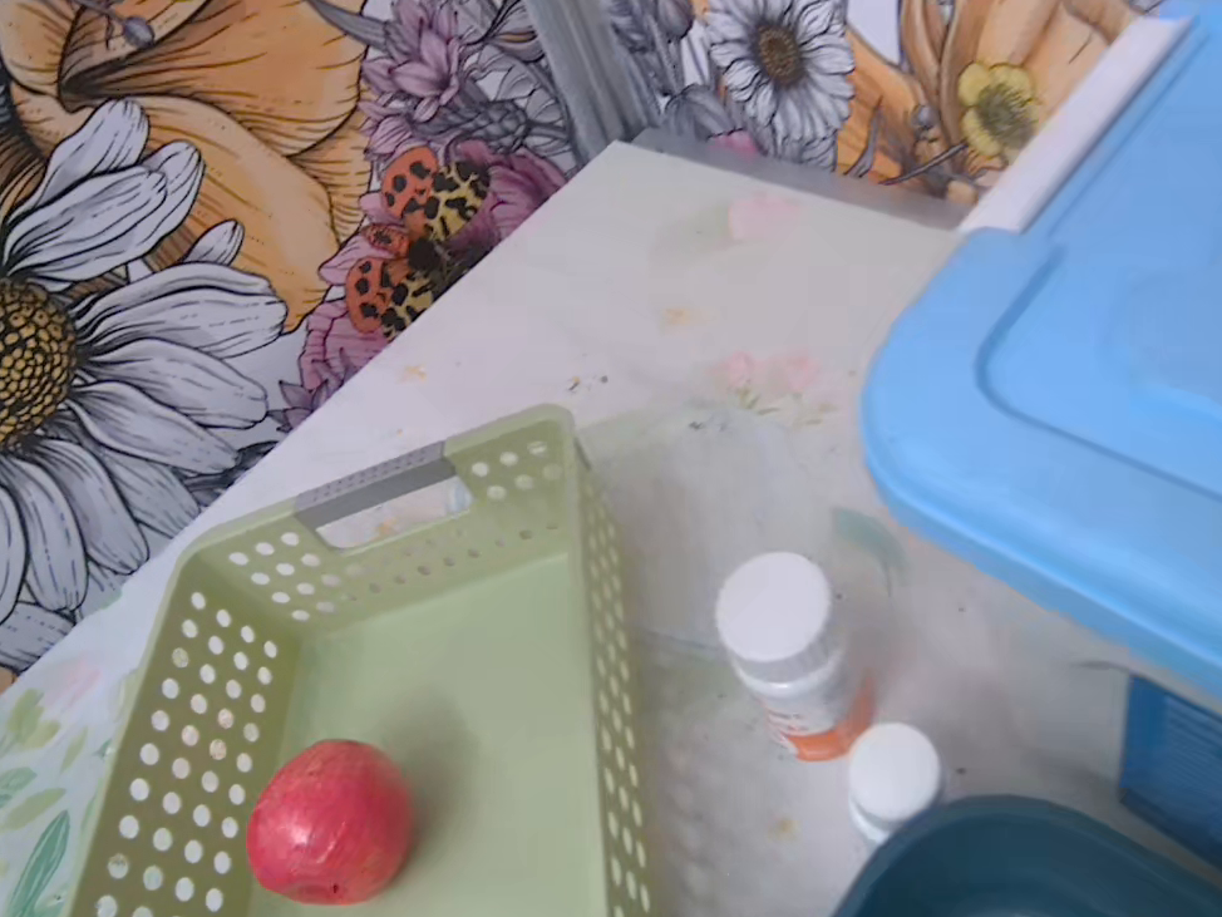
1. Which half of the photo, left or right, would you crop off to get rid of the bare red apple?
Left.
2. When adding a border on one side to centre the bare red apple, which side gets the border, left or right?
Left.
